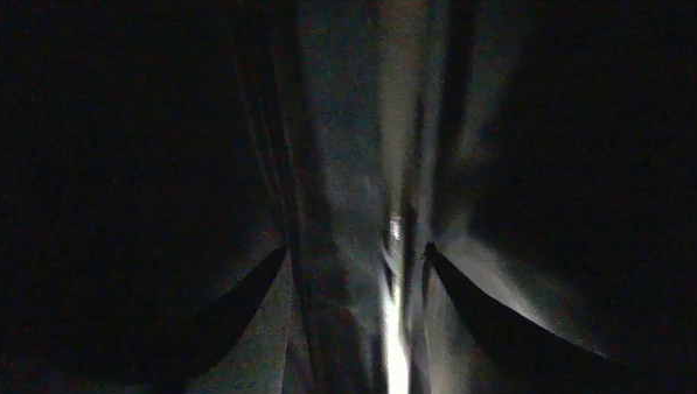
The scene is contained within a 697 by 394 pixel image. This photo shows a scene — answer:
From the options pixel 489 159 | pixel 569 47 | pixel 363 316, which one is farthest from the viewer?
pixel 363 316

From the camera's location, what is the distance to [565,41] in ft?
0.355

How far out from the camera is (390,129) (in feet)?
0.455

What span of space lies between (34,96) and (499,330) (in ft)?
0.421

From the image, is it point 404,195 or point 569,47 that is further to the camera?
point 404,195

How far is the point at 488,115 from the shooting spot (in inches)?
4.95

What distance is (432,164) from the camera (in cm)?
14.2

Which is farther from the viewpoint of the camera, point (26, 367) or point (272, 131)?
point (272, 131)

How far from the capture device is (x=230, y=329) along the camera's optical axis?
3.47 inches

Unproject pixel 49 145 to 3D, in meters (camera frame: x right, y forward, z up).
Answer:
(-0.082, 0.141, 0.014)

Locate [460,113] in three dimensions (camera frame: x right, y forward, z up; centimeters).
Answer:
(2.9, 12.9, 2.1)

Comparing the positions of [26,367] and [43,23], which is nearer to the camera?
[26,367]

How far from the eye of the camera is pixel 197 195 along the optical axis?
155 mm

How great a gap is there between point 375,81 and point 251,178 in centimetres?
5.0

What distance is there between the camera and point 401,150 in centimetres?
14.2

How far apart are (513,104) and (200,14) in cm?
8.1

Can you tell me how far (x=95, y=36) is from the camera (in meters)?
0.127

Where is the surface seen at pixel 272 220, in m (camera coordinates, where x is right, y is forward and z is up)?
(-0.024, 0.164, -0.008)

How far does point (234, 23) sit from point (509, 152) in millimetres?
77

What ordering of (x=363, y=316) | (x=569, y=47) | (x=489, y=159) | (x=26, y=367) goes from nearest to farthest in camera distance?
1. (x=26, y=367)
2. (x=569, y=47)
3. (x=489, y=159)
4. (x=363, y=316)

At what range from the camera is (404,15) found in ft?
0.388

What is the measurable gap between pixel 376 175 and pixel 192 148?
54 mm
